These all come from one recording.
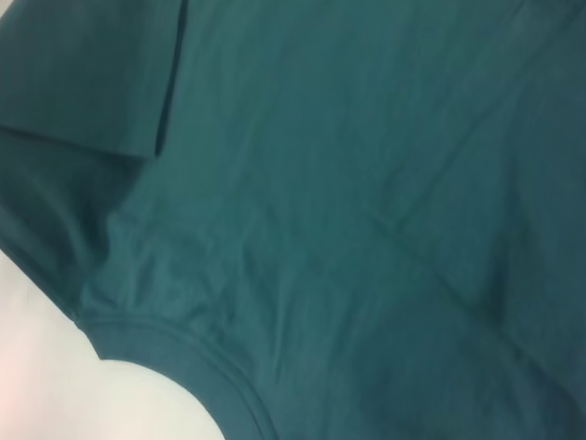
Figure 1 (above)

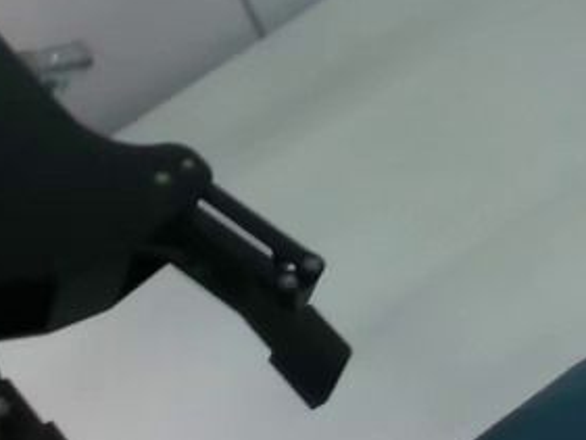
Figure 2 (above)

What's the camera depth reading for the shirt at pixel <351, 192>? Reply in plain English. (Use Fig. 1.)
Its depth is about 11.8 inches.

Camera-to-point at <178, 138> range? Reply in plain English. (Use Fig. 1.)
15.9 inches, roughly.

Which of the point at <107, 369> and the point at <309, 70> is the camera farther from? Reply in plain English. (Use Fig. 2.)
It would be the point at <309, 70>.

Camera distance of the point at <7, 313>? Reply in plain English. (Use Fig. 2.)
Its depth is about 11.9 inches.

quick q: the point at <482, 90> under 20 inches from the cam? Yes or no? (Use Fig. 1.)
yes

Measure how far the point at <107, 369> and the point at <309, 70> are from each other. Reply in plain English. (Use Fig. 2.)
That's roughly 9.9 inches.

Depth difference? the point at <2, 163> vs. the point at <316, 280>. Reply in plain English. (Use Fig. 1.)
The gap is 3.9 inches.

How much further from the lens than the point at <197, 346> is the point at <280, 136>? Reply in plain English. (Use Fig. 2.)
by 5.2 inches

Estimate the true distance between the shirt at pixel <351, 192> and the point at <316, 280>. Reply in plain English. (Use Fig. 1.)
I get 1.7 inches.

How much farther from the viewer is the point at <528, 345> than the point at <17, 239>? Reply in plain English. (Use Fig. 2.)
About 7.0 inches further away.

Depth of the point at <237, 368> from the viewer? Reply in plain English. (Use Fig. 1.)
Maybe 12.8 inches.

